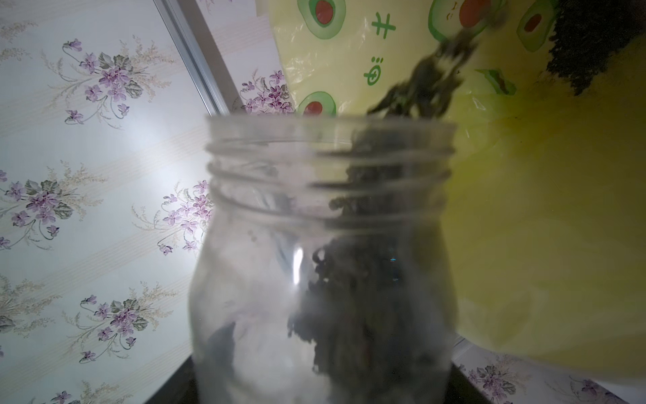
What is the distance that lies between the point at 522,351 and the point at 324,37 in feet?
0.78

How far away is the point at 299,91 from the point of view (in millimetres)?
227

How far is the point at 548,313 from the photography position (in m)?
0.09

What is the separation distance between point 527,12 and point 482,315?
26.4 cm

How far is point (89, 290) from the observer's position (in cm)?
38.8

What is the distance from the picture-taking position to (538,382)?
1.506 feet

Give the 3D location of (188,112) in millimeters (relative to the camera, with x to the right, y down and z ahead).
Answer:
(-225, -139, 391)

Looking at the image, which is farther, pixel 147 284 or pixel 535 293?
pixel 147 284

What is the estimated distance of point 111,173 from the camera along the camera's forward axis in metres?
0.38

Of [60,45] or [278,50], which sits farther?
[60,45]

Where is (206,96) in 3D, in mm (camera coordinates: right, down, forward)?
(-196, -166, 393)

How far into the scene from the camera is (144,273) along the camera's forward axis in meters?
0.41

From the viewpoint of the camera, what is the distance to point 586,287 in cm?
8.8

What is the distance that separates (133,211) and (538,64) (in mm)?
591

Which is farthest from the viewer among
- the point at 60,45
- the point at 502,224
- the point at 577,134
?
the point at 60,45

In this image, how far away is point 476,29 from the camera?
0.717 feet
